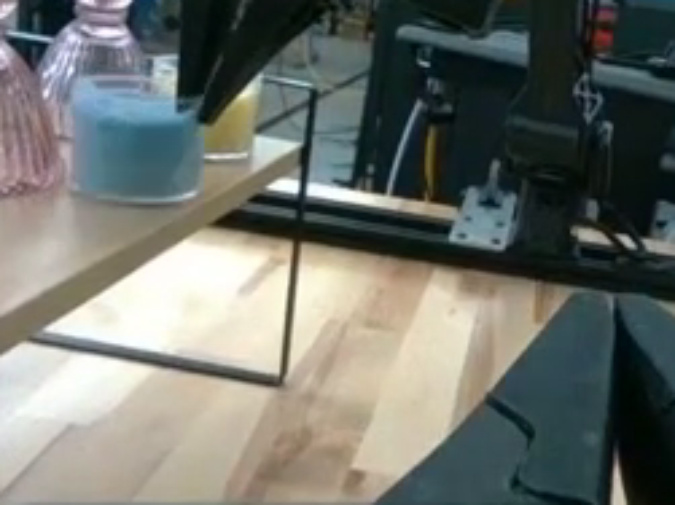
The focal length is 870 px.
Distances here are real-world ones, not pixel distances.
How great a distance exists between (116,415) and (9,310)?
0.240 meters

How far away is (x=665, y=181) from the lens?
936 millimetres

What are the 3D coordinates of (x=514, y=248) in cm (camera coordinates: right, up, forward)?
(15.1, 0.3, 73.7)

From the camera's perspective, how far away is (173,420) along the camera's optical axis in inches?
19.68

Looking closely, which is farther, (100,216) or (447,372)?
(447,372)

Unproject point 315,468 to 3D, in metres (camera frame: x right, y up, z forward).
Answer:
(-0.008, -0.109, 0.464)

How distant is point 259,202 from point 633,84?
1.566ft

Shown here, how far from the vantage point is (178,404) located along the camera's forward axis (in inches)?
20.26

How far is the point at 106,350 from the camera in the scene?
561 mm

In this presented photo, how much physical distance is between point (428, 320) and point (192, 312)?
15.8 centimetres

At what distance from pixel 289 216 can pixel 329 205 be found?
0.050 meters

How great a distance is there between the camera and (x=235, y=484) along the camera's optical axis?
449 mm

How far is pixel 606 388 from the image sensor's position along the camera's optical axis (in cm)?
7.6

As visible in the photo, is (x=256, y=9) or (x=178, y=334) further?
(x=178, y=334)

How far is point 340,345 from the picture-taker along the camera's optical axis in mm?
585

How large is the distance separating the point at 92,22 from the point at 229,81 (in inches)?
4.73

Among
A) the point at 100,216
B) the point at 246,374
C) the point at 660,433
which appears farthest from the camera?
the point at 246,374

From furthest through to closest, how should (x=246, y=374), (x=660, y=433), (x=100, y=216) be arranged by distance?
1. (x=246, y=374)
2. (x=100, y=216)
3. (x=660, y=433)

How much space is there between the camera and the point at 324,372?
555 millimetres

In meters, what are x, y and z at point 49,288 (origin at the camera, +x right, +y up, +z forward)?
(-0.085, -0.010, 0.291)

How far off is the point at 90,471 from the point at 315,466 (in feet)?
0.342

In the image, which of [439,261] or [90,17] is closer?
[90,17]

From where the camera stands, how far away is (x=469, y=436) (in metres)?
0.069
